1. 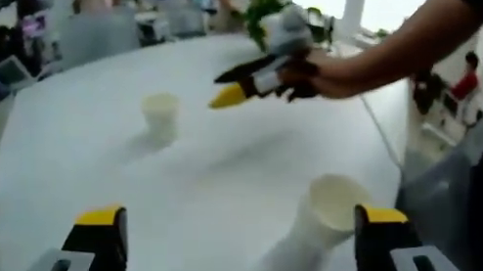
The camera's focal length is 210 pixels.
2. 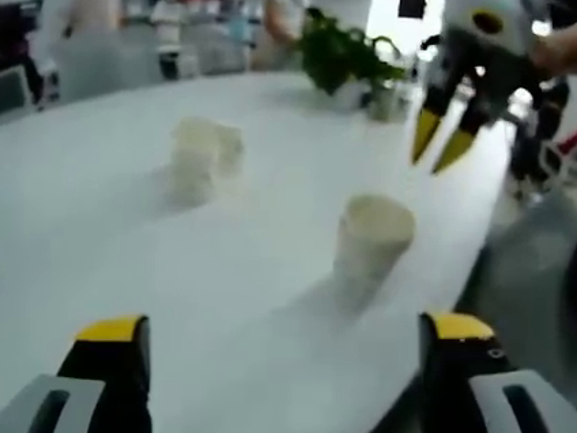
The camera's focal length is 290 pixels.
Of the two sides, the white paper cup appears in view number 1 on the left.
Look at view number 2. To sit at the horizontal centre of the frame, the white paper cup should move left.
